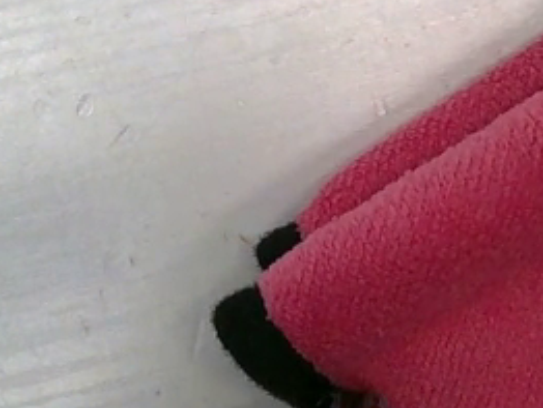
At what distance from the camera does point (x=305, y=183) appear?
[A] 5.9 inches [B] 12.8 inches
[A]
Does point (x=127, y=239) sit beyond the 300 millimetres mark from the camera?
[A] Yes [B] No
[B]
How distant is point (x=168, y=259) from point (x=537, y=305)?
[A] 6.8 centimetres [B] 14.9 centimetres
[A]
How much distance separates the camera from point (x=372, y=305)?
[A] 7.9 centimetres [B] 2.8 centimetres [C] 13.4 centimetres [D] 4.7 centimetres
[C]
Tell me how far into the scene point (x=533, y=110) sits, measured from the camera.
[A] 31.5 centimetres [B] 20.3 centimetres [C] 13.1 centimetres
[C]
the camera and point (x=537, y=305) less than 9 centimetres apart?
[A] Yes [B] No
[B]
